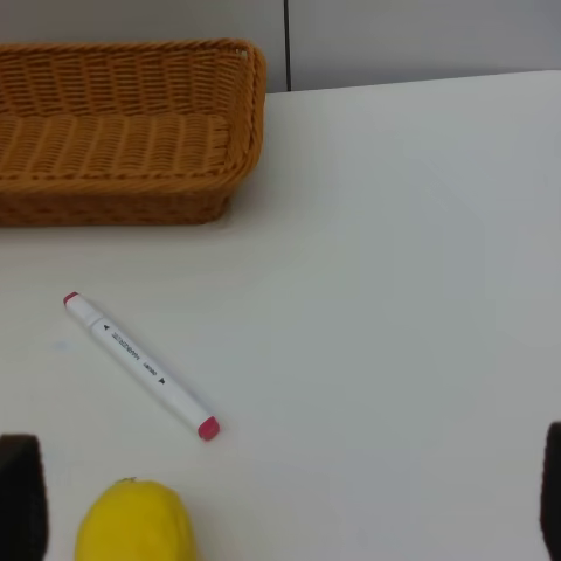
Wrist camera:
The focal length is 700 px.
- Gripper-to-lemon alignment offset, please.
Options: right: 7 cm and up: 16 cm | left: 7 cm and up: 16 cm | right: 7 cm and down: 16 cm | left: 7 cm and down: 16 cm
- left: 7 cm and down: 16 cm
- How far does the marker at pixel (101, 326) sit to either side of the jaws?
Options: right: 11 cm | left: 11 cm
- left: 11 cm
- What's the forward offset of the lemon from the fingertips along the tool axis?
Options: 17 cm | 4 cm | 8 cm
- 17 cm
- How far forward along the gripper's axis does the marker sit relative to the gripper's fingertips?
Options: 49 cm | 31 cm | 20 cm | 77 cm
- 31 cm
